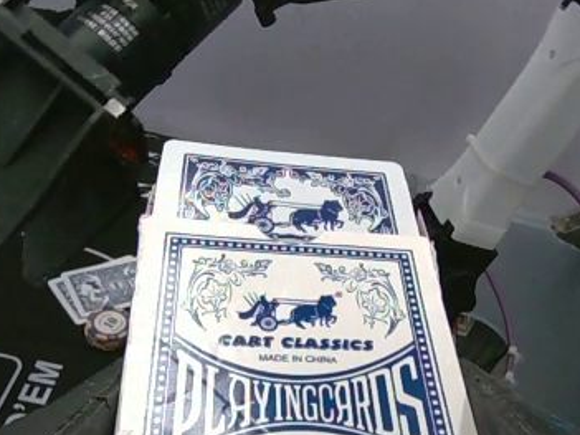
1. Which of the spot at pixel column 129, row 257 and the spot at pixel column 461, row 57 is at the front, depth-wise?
The spot at pixel column 129, row 257.
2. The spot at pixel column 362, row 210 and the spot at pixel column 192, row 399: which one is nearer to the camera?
The spot at pixel column 192, row 399.
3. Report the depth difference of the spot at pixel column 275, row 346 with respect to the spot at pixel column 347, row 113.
-28.5in.
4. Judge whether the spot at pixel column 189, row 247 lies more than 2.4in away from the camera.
Yes.
